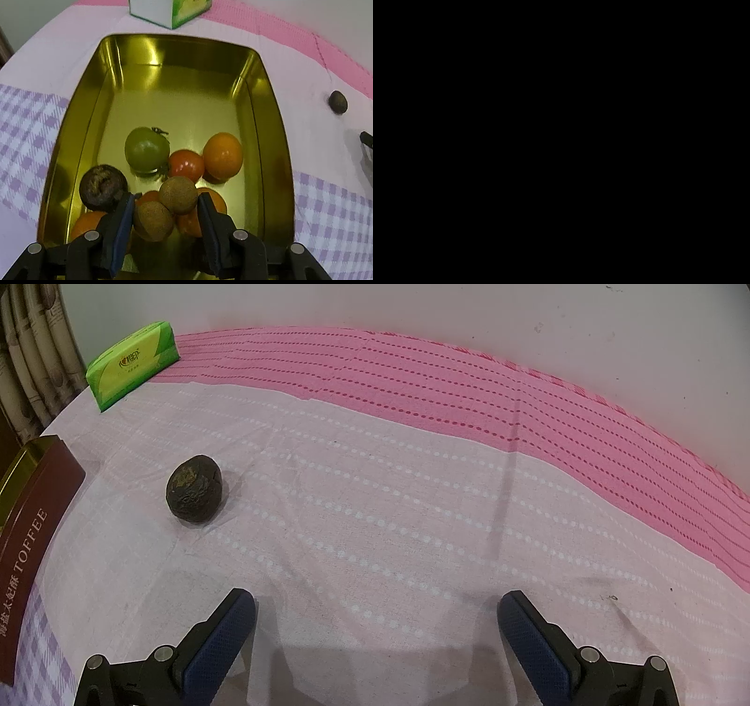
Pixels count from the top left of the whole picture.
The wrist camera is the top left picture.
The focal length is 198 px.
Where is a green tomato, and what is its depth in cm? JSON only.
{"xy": [147, 149], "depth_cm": 15.0}
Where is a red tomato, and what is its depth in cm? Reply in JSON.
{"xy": [186, 166], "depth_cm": 15.0}
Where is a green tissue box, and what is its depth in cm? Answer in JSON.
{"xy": [171, 0], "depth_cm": 22.7}
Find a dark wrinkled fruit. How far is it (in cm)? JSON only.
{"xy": [102, 188], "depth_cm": 14.1}
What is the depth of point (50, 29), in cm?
28.2
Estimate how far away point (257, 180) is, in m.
0.17
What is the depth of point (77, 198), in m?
0.16
